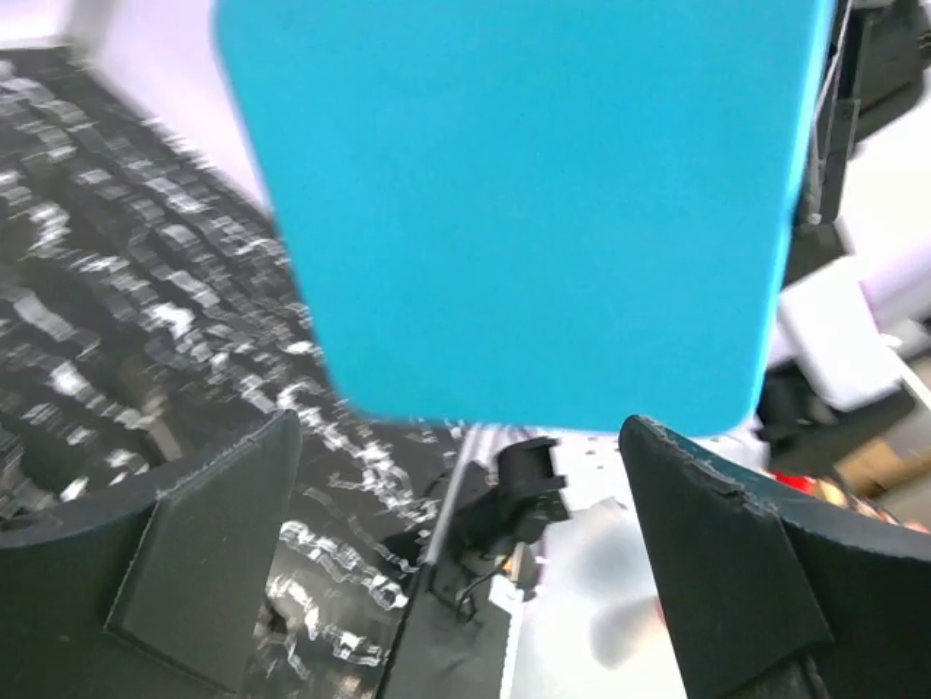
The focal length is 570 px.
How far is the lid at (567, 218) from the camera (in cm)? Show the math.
Real size: about 18.1 cm
Edges: (277, 218), (792, 218)
Apparent size = 792 - 277 = 515 px
Distance from the camera = focal length * real size / apparent size = 570 * 18.1 / 515 = 20.0 cm
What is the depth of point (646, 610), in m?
0.789
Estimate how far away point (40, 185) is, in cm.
56.4
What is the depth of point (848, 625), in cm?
6.3
